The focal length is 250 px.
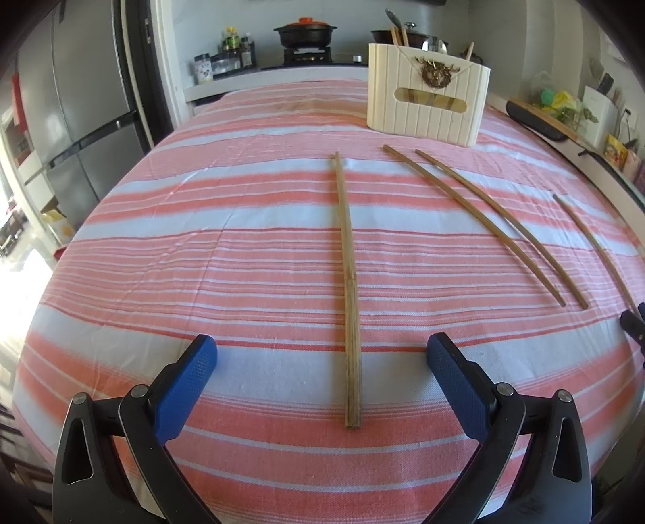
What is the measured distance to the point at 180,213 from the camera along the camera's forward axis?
0.18 m

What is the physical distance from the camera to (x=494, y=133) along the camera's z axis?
33.1cm

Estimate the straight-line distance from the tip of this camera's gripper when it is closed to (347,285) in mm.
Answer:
29

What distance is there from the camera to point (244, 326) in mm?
117

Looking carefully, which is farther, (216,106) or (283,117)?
(216,106)

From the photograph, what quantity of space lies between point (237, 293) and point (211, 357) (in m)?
0.04

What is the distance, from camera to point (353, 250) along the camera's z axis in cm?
14.9

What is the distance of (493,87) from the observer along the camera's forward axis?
70.6 cm

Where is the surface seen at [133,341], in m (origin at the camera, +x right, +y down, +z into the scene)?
(-0.107, 0.042, 0.108)

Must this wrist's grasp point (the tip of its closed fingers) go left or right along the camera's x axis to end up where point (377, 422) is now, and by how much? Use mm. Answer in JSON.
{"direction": "right", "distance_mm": 23}

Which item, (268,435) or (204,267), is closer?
(268,435)

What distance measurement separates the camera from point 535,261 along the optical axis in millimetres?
139

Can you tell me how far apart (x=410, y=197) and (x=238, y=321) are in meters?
0.16

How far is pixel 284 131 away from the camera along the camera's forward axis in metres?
0.29

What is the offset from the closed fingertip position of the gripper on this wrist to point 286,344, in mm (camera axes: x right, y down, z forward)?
(-15, 1, -20)

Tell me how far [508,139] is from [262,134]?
0.44m

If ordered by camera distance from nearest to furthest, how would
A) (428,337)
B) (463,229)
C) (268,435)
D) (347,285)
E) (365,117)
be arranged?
1. (268,435)
2. (428,337)
3. (347,285)
4. (463,229)
5. (365,117)

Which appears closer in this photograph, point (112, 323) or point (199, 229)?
point (112, 323)

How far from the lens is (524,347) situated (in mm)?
97

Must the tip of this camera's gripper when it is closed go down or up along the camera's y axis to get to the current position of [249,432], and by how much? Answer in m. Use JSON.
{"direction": "down", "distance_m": 0.033}

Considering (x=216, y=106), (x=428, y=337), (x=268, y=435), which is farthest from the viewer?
(x=216, y=106)

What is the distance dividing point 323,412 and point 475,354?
7.8 cm

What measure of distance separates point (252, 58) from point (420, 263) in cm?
127.9

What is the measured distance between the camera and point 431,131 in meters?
0.27

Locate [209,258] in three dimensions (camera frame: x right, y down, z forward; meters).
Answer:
(-0.071, -0.006, 0.147)

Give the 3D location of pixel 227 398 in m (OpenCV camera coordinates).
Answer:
(-0.040, 0.057, 0.092)

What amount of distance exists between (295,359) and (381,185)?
156mm
